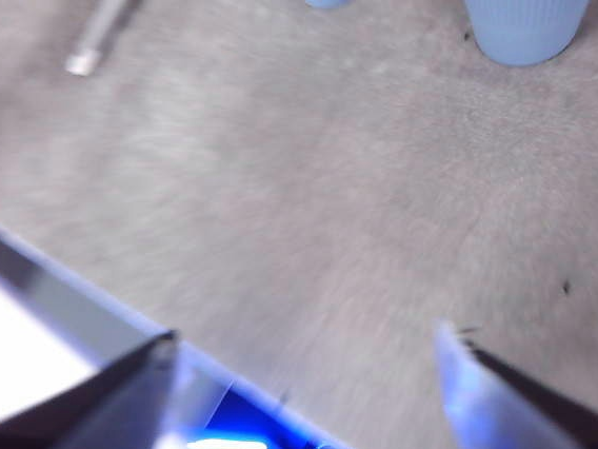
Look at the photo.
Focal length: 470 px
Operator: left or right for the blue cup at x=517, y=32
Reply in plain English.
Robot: Horizontally, the blue cup at x=517, y=32 is offset from the gripper to the right.
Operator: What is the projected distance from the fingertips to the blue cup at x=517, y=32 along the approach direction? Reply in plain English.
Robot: The gripper's remaining advance to be level with the blue cup at x=517, y=32 is 156mm.
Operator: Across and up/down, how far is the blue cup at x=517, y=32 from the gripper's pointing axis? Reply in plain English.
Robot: The sideways and vertical offset from the gripper's axis to the blue cup at x=517, y=32 is 106mm right and 89mm up.
